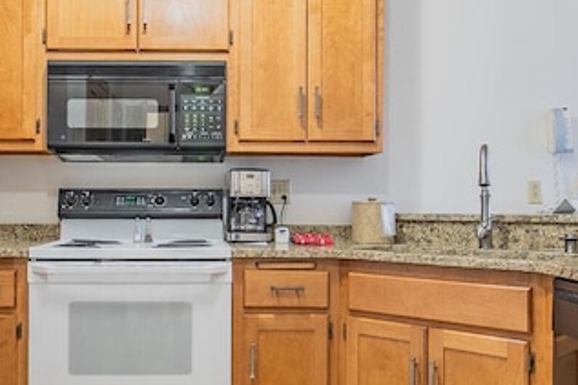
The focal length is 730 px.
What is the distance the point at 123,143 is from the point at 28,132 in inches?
15.5

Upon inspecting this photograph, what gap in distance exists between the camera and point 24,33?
9.78 feet

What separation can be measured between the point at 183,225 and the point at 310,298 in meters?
0.77

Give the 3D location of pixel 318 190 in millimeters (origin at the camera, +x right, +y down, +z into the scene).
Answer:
(132, -4, 3376)

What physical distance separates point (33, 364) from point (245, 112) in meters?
1.31

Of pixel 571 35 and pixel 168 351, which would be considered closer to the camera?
pixel 168 351

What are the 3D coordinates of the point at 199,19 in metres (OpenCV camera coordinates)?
(-0.37, -0.70, 3.04)

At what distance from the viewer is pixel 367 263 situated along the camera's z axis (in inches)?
105

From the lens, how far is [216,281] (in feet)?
8.87

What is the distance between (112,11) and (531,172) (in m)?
1.99

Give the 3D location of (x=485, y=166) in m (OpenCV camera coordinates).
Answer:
(0.77, -0.09, 2.92)

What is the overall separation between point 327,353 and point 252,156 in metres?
0.99

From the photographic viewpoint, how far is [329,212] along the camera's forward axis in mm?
3376

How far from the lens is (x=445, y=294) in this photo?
2390 mm

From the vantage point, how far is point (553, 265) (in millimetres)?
2112

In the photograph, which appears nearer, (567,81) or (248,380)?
(248,380)

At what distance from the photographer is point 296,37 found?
3066mm

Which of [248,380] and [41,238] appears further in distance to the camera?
[41,238]

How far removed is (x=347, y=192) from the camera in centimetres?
339

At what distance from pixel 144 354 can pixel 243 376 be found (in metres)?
0.38

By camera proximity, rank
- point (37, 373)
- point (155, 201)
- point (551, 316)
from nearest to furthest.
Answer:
point (551, 316) < point (37, 373) < point (155, 201)

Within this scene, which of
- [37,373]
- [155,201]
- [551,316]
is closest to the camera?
[551,316]

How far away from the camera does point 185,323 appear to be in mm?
2683
